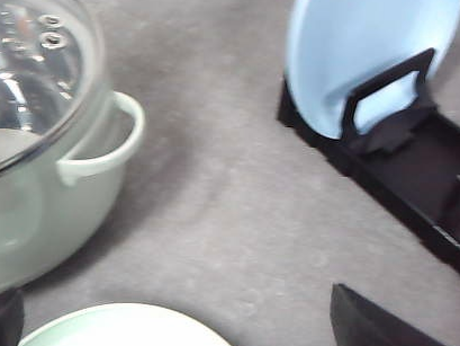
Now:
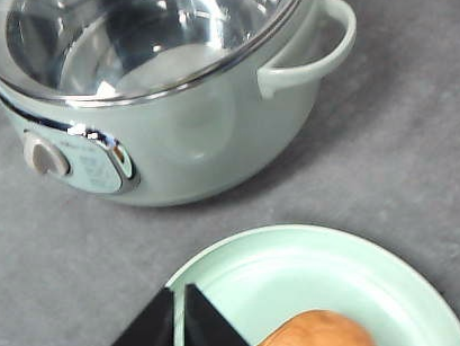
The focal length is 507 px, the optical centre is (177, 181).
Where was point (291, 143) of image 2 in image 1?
[104, 222]
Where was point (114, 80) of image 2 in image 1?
out of view
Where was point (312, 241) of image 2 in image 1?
[127, 318]
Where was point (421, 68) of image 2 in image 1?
[211, 147]
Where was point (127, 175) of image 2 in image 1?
out of view
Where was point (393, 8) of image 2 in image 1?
[185, 95]
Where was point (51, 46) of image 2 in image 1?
out of view
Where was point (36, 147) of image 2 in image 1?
out of view
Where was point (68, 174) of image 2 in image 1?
out of view
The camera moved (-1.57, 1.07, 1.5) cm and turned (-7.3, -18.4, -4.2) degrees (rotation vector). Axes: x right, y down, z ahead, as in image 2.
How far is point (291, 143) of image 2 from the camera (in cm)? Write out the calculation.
Same point in image 1: (104, 222)
Lens distortion: small
Corrected for the turn = (104, 222) rotated by (7.3, 18.4, 4.2) degrees = (268, 157)
Parallax in x = 268 - 291 = -23 px
Pixels from centre = 268 - 177 = 91 px
Depth = (focal length × move right - pixels from centre × move ahead) / parallax = (507 × (-1.57) - 91 × 1.5) / (-23) = (-795.99 - 136.5) / (-23) = -932.49 / (-23) = 40.5 cm
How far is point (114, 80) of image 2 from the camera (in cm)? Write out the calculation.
Same point in image 1: out of view, so can't triangulate
Estimated depth ≈ 45.7 cm
